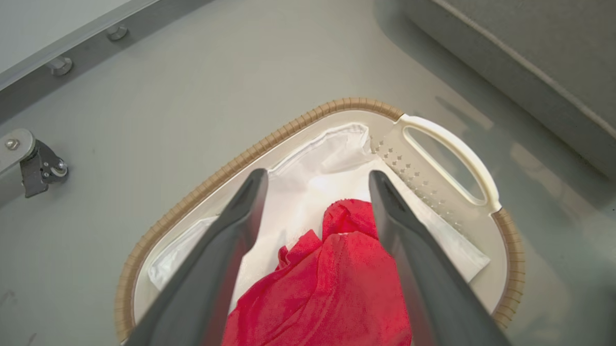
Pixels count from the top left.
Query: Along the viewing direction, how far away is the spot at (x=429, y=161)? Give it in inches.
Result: I'd estimate 9.7 in.
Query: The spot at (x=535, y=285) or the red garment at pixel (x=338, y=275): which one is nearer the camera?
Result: Should be the red garment at pixel (x=338, y=275).
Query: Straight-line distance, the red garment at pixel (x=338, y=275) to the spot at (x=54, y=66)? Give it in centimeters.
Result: 57.3 cm
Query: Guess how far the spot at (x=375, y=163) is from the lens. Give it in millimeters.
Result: 305 mm.
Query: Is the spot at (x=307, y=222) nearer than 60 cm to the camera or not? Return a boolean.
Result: true
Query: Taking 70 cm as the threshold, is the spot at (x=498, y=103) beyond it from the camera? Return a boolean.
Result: false
